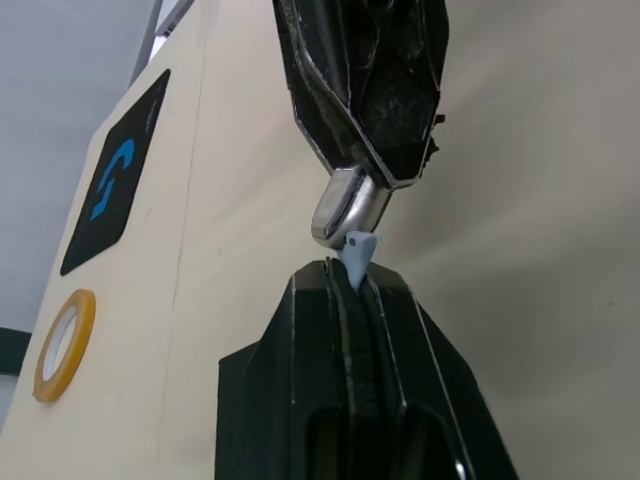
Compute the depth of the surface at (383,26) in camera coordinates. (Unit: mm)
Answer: 75 millimetres
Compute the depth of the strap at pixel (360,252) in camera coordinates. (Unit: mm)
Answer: 79 millimetres
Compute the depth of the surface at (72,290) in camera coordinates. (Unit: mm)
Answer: 501 millimetres
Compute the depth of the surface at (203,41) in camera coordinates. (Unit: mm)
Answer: 501 millimetres
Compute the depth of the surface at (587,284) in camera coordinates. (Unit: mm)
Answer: 116 millimetres
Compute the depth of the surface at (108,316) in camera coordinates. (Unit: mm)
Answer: 385 millimetres
